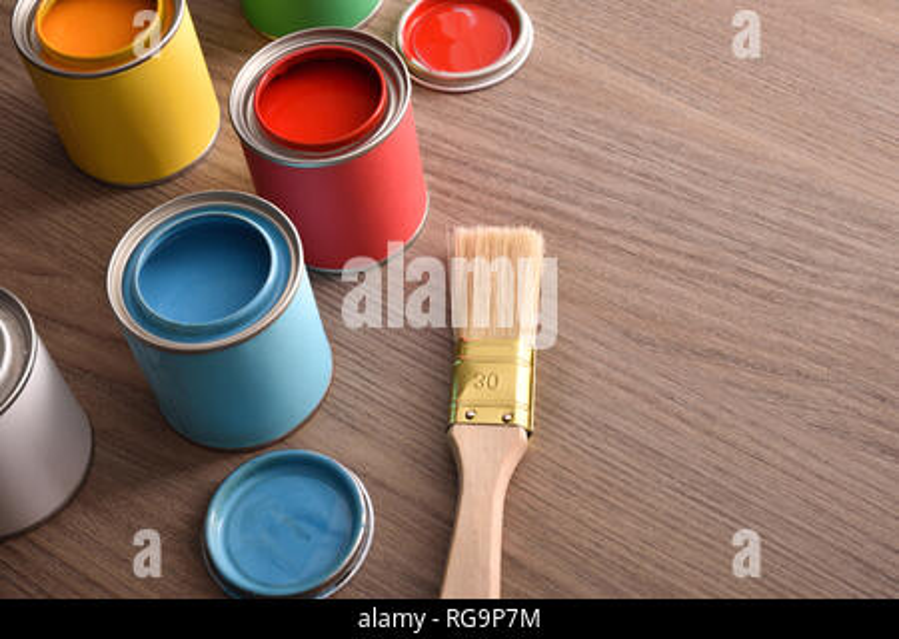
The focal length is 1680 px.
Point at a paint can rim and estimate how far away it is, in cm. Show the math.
Pixel: (198, 206)
Opposite edges: (106, 290), (300, 242)
Span in the image = √((300 - 106)² + (290 - 242)²) = 200 px
True span ≈ 7.1 cm
Distance from the camera = focal length × true span / span in the image = 1680 × 7.1 / 200 = 59.6 cm
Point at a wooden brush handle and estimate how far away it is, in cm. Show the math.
Pixel: (480, 508)
Opposite edges: (468, 598), (490, 426)
Span in the image = √((490 - 468)² + (598 - 426)²) = 173 px
True span ≈ 5.9 cm
Distance from the camera = focal length × true span / span in the image = 1680 × 5.9 / 173 = 57.3 cm
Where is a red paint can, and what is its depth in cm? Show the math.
Pixel: (334, 142)
Opposite edges: (292, 34), (378, 260)
Span in the image = √((378 - 292)² + (260 - 34)²) = 242 px
True span ≈ 9.0 cm
Distance from the camera = focal length × true span / span in the image = 1680 × 9.0 / 242 = 62.5 cm
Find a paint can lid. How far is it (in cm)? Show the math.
Pixel: (288, 528)
Opposite edges: (204, 552), (370, 504)
Span in the image = √((370 - 204)² + (552 - 504)²) = 173 px
True span ≈ 6.0 cm
Distance from the camera = focal length × true span / span in the image = 1680 × 6.0 / 173 = 58.3 cm
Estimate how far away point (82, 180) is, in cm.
68.9
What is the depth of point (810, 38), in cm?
71.1
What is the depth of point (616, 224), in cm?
65.8
